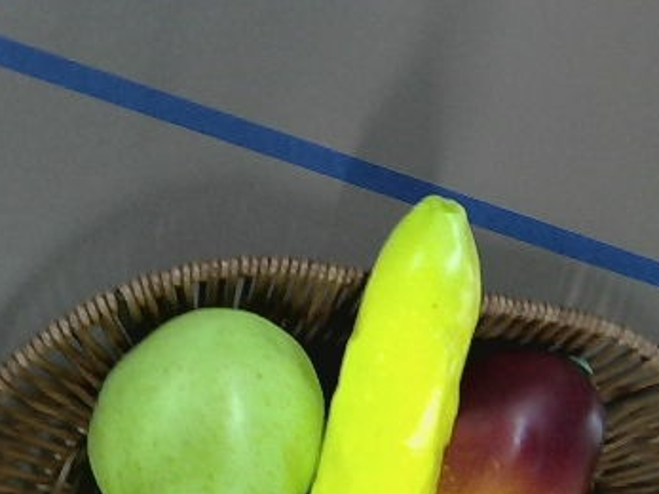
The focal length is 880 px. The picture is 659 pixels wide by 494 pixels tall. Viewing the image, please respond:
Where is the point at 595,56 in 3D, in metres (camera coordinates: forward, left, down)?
(0.364, -0.106, -0.077)

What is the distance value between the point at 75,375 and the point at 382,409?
0.101 m

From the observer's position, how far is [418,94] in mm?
341

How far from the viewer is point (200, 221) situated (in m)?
0.317

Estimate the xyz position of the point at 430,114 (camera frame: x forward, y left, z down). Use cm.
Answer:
(34.3, -3.8, -5.1)

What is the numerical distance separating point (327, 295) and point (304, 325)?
0.068 ft

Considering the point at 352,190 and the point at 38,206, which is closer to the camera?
the point at 38,206

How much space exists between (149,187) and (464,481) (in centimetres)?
14.5

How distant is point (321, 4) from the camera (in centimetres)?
32.7

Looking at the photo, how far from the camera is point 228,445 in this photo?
0.243 metres

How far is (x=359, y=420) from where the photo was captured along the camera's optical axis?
263 millimetres

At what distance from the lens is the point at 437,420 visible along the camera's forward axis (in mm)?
262

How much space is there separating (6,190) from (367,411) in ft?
0.472

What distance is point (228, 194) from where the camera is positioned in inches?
12.58

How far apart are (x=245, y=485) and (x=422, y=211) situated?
0.097 meters

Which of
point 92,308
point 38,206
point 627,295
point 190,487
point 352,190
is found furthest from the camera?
point 627,295

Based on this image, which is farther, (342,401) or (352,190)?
(352,190)

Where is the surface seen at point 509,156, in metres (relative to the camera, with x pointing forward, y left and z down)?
(0.355, -0.070, -0.036)

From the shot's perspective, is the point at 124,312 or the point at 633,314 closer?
the point at 124,312

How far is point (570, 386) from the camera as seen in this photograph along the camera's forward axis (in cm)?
30.5

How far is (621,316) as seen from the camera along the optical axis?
0.375 m

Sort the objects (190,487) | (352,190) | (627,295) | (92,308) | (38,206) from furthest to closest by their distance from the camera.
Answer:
1. (627,295)
2. (352,190)
3. (38,206)
4. (92,308)
5. (190,487)

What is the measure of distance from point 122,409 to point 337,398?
6.5 cm
